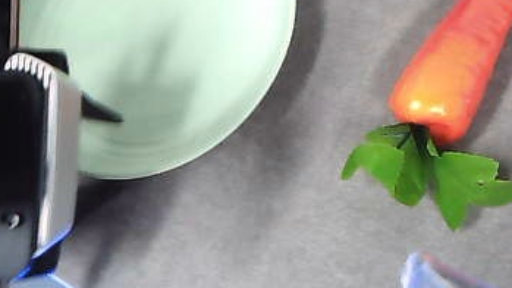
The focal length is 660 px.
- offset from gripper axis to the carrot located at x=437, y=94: Right 0.12m / down 0.02m
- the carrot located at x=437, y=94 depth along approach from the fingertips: 0.19m
